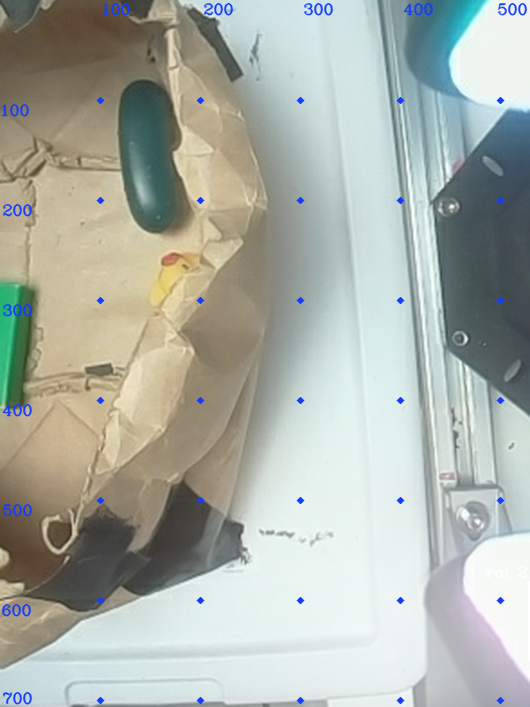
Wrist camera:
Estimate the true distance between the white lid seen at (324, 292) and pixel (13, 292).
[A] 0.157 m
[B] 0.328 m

A

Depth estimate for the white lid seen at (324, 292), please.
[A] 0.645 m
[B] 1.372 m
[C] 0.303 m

C

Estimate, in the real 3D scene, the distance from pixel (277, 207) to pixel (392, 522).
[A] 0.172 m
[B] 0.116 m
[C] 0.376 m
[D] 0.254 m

A

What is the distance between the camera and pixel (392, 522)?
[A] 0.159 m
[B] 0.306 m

B

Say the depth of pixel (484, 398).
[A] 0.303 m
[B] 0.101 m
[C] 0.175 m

A

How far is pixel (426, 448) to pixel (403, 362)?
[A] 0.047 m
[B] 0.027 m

A

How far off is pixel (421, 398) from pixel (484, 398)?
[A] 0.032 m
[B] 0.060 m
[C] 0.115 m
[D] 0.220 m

A

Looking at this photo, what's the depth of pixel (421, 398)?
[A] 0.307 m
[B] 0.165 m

A

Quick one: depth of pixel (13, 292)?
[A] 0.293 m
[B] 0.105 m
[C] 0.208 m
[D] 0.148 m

A

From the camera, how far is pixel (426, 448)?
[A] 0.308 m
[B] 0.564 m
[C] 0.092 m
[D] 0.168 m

A

